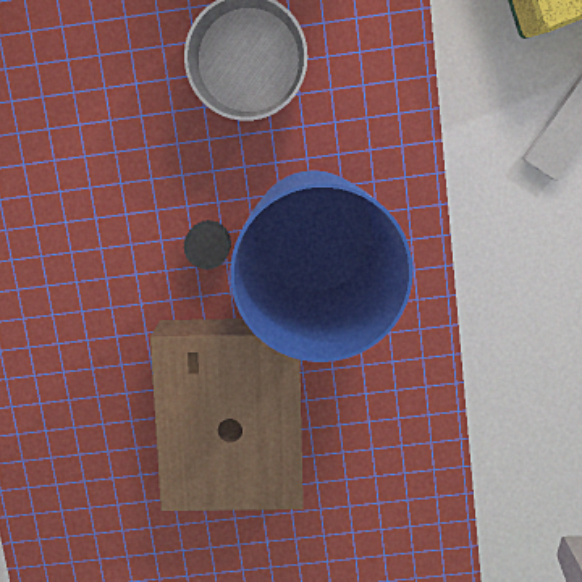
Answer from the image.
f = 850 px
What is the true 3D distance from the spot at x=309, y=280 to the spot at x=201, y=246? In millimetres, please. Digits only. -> 58
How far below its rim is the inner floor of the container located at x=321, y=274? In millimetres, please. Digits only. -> 107
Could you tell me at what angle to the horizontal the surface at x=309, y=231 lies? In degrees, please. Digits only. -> 0
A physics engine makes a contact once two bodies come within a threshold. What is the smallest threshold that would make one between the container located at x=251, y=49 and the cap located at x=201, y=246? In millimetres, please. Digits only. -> 54
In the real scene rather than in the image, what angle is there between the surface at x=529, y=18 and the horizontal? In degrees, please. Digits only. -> 89
